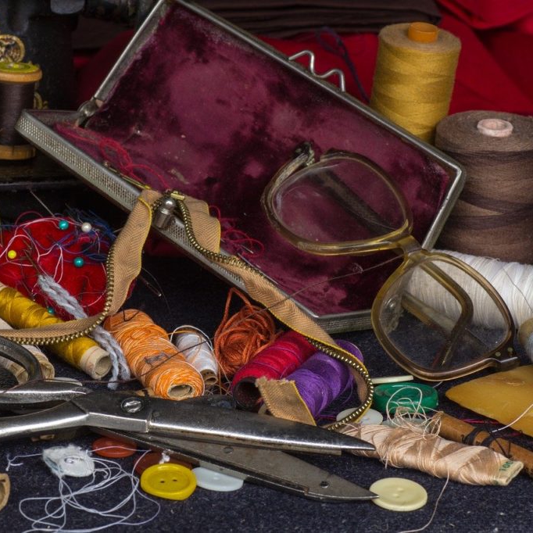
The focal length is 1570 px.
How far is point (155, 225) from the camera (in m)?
0.799
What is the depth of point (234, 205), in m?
0.859
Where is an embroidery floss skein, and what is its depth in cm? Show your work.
Pixel: (435, 454)
Endpoints: (339, 430), (515, 474)
Apparent size = √((515 − 339)² + (474 − 430)²) = 181 px
Real size ≈ 8.0 cm
Distance = focal length × real size / apparent size = 1570 × 8.0 / 181 = 69.4 cm
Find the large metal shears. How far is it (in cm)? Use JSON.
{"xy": [125, 422], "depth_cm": 67.5}
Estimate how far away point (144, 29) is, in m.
0.897
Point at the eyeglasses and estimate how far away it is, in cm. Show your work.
Pixel: (424, 282)
Endpoints: (290, 162), (499, 369)
Apparent size = √((499 − 290)² + (369 − 162)²) = 294 px
Real size ≈ 14.7 cm
Distance = focal length × real size / apparent size = 1570 × 14.7 / 294 = 78.5 cm
